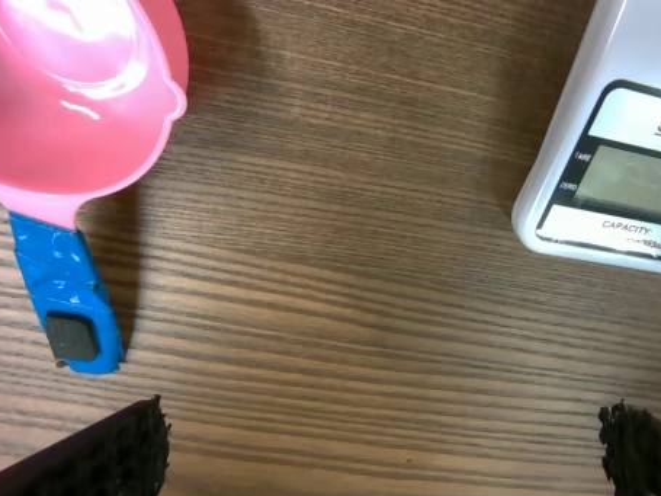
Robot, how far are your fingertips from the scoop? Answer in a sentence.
Measured at the fingertips, my distance to the scoop is 135 mm.
